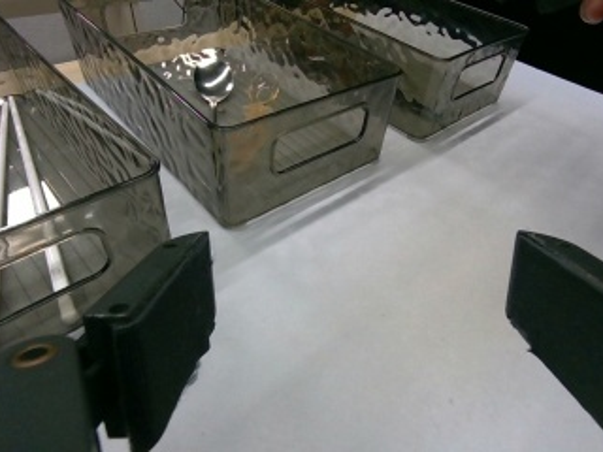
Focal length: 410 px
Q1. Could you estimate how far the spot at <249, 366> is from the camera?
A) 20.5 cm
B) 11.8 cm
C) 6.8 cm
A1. A

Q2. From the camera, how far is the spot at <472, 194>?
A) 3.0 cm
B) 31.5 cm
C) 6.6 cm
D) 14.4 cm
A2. B

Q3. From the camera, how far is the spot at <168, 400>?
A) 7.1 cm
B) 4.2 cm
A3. A

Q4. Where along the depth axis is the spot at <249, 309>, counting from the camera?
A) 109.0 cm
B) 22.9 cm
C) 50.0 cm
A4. B

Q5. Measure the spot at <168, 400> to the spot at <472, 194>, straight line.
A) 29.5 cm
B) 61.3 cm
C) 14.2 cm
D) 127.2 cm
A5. A

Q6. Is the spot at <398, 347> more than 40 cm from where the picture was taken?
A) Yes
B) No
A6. B

